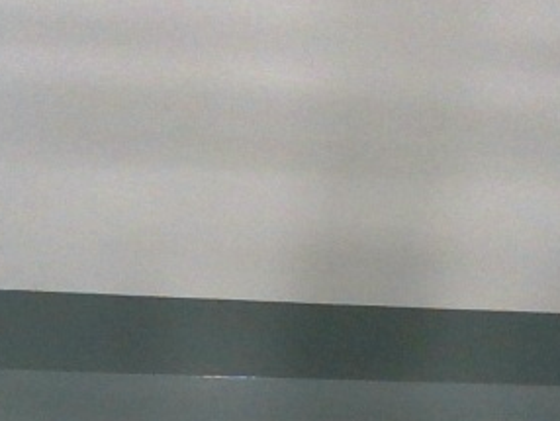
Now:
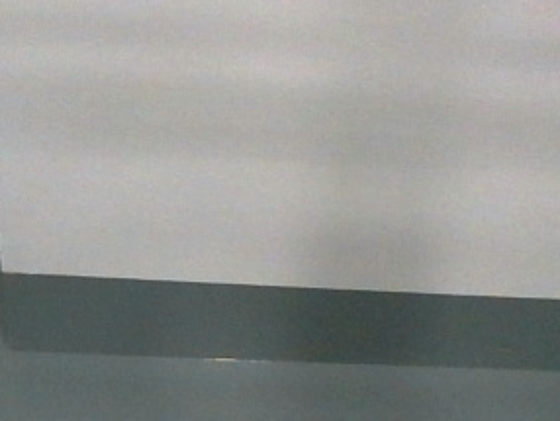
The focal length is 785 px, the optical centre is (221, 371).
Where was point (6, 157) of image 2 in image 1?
out of view
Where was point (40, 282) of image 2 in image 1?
[15, 298]
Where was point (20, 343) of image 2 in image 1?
out of view
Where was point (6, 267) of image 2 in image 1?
out of view
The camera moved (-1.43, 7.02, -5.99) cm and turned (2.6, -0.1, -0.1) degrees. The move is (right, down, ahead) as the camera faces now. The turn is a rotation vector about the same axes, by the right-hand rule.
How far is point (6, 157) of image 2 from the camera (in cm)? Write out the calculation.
In image 1: out of view, so can't triangulate
Depth by eye ~ 92.5 cm
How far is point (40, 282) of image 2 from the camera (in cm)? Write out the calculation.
In image 1: (15, 298)
Lens distortion: small
With the camera's turn undone = (15, 298) rotated by (-2.6, 0.1, 0.1) degrees = (17, 333)
Disparity in y = 333 - 282 = 51 px
Pixels from centre = 333 - 371 = -38 px
Depth = (focal length * move down - pixels from centre * move ahead) / disparity = (785 * 7.02 - (-38) * (-5.99)) / 51 = (5510.7 - 227.62) / 51 = 5283.08 / 51 = 103.6 cm
